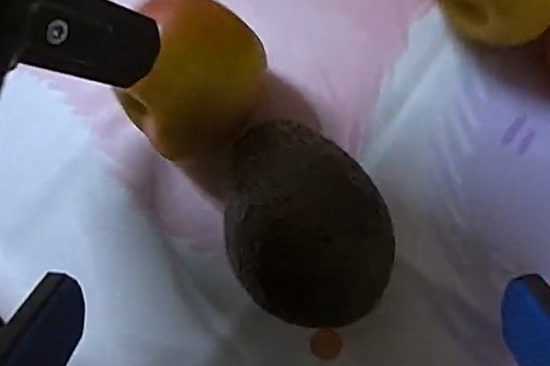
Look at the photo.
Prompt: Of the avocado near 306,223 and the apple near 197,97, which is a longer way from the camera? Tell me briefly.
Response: That would be the apple.

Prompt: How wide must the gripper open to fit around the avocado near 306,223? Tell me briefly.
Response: It's about 5.7 cm across.

